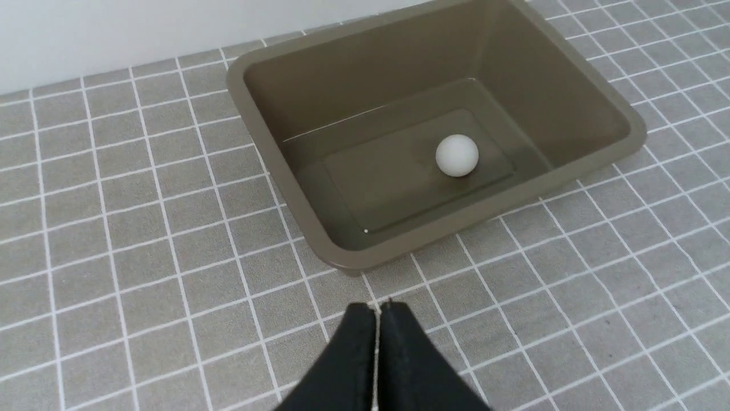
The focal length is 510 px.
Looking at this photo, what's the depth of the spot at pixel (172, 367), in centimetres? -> Maybe 38.5 cm.
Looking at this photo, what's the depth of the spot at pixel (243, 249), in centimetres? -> Maybe 44.3 cm.
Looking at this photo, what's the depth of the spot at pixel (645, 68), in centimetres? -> Maybe 62.2 cm.
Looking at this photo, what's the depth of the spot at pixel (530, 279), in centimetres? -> Maybe 44.8 cm.
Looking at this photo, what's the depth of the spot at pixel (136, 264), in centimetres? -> Maybe 42.8 cm.
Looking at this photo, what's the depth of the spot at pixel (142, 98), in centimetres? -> Maybe 52.7 cm.
